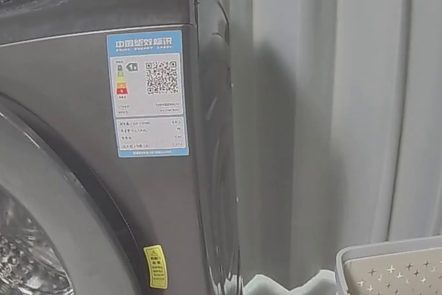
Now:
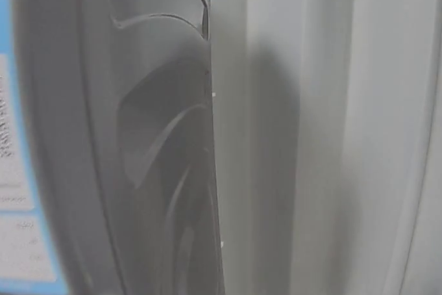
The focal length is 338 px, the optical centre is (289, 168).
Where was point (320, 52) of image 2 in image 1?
[311, 53]
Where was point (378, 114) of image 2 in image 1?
[358, 102]
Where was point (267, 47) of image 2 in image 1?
[268, 49]
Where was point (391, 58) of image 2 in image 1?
[367, 57]
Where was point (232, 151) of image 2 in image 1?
[243, 131]
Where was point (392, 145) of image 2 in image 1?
[370, 126]
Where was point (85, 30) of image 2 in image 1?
[199, 44]
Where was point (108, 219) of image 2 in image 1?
[203, 128]
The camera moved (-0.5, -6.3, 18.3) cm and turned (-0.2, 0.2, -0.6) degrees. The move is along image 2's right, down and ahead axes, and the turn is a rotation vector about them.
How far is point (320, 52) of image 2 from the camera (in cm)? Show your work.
Same point in image 1: (311, 53)
Lens distortion: small
With the camera's turn undone = (311, 53) rotated by (0.2, -0.2, 0.6) degrees = (311, 52)
Parallax in x = 311 − 320 = -9 px, too small to triangulate
Depth by eye ≈ 60.2 cm
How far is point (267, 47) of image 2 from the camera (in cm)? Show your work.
Same point in image 1: (268, 49)
Lens distortion: small
With the camera's turn undone = (268, 49) rotated by (0.2, -0.2, 0.6) degrees = (268, 47)
Parallax in x = 268 − 267 = 1 px, too small to triangulate
Depth by eye ≈ 62.3 cm
